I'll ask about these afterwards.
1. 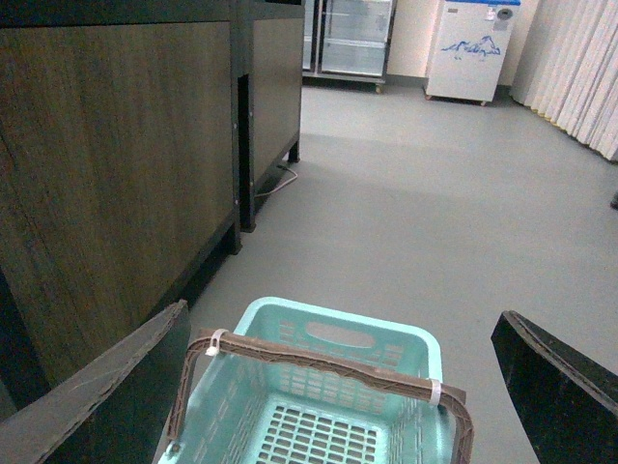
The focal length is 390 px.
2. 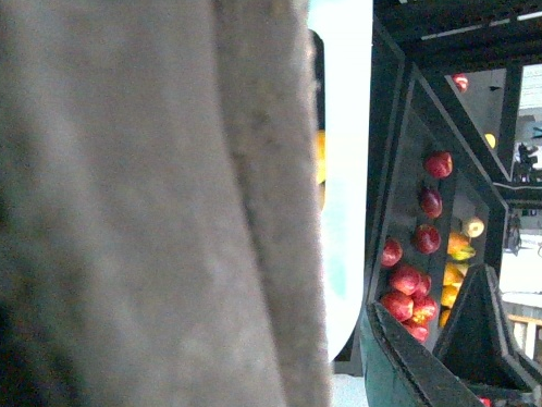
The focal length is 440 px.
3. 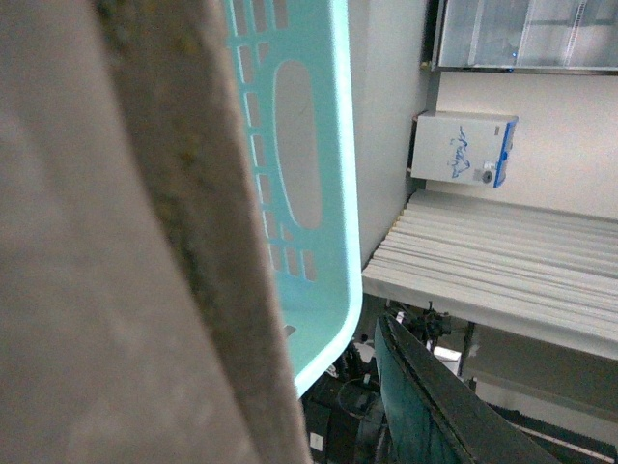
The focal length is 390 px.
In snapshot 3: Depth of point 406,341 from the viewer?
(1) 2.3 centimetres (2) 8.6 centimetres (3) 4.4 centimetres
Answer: (2) 8.6 centimetres
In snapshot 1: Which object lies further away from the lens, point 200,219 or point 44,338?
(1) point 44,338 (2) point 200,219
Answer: (2) point 200,219
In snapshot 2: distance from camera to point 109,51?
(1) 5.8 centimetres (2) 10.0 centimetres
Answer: (1) 5.8 centimetres
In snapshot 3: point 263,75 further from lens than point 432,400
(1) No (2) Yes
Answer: (2) Yes
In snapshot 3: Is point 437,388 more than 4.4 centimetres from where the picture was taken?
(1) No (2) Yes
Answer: (2) Yes
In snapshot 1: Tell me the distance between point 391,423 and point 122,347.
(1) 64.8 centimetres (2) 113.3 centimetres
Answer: (1) 64.8 centimetres
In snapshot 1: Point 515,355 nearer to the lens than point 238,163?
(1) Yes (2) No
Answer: (1) Yes
